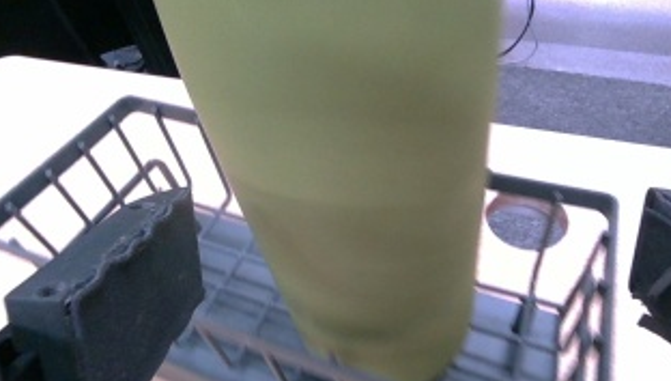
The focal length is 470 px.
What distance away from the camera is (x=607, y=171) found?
296mm

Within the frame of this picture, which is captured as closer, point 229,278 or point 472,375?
point 472,375

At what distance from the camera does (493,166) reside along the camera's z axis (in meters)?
0.32

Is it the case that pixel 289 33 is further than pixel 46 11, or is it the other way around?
pixel 46 11

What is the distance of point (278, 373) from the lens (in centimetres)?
18.7

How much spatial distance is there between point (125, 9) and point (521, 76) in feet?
4.00

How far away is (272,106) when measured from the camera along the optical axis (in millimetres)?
96

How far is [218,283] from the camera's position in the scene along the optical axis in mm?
228

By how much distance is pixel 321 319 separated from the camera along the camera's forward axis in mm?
155

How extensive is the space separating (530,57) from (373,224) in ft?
5.07

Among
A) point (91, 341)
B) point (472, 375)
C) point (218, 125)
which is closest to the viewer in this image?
point (91, 341)

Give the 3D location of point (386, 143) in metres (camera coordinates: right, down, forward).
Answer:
(0.011, -0.010, 0.099)

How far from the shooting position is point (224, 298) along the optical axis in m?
0.22

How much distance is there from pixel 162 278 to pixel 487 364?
0.15 meters

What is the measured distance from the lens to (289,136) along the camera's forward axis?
0.10 meters

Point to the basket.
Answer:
(568, 274)

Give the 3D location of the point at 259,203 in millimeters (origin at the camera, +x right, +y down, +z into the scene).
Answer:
(-19, 3, 123)

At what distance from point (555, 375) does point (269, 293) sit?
0.409 ft
